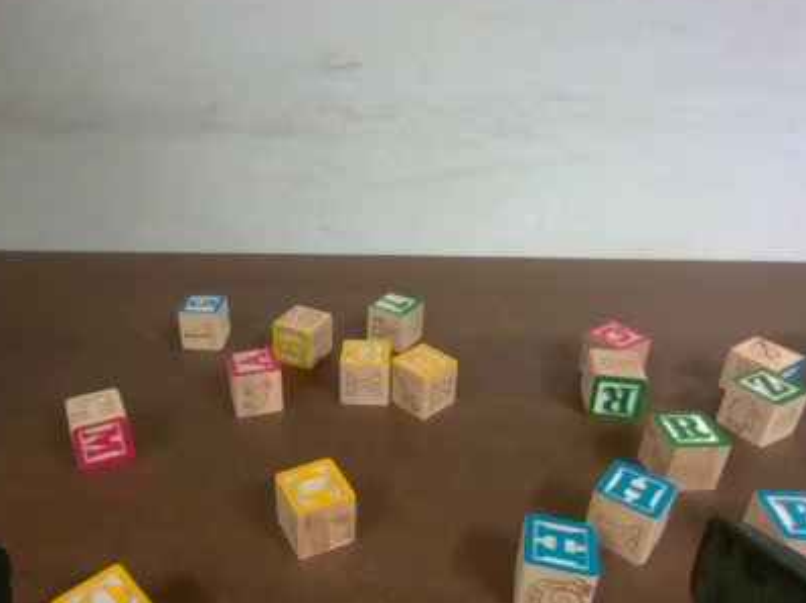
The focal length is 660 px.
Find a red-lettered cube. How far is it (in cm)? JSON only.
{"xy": [98, 417], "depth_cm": 36.2}
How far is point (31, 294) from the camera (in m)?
0.57
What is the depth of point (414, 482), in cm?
35.6
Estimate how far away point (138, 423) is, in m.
0.40
